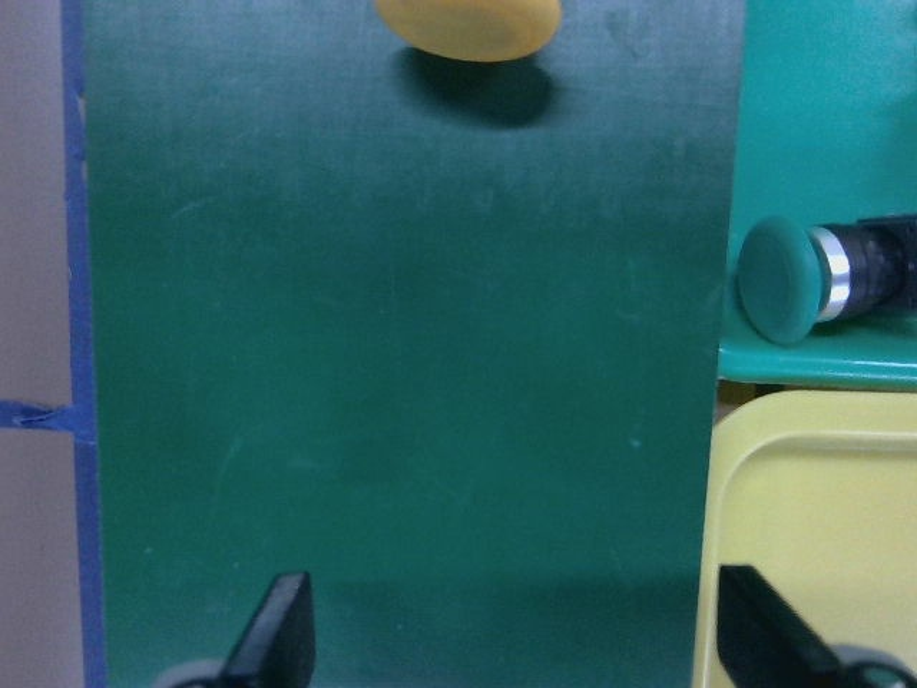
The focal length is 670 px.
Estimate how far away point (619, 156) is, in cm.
15.5
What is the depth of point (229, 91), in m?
0.151
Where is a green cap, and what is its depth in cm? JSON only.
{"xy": [780, 280], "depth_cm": 19.8}
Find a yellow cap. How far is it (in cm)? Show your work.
Pixel: (466, 27)
Edges: (393, 31), (555, 31)
Size in pixels = 555 − 393 = 162 px
Physical size ≈ 3.5 cm
Depth = focal length × physical size / size in pixels = 670 × 3.5 / 162 = 14.5 cm
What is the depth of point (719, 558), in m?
0.238
